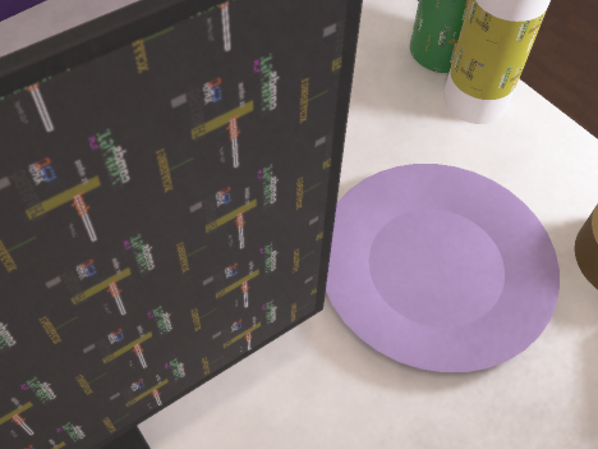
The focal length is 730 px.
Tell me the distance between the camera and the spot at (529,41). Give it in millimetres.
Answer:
It's 743 millimetres away.
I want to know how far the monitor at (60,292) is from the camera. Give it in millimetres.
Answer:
Around 333 millimetres.
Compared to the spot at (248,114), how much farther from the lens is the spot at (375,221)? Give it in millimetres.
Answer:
The spot at (375,221) is farther by 429 millimetres.
